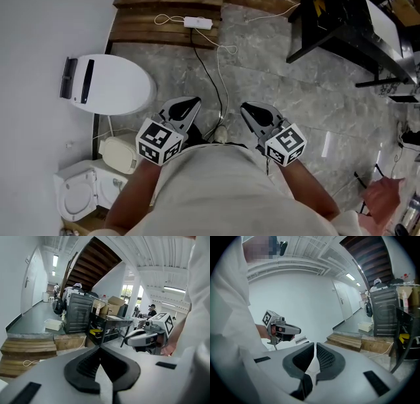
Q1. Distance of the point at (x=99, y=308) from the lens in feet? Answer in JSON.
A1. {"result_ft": 4.3}

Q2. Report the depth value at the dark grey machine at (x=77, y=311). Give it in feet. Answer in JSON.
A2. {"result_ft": 3.9}

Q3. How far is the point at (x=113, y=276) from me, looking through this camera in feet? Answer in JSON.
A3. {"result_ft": 6.8}

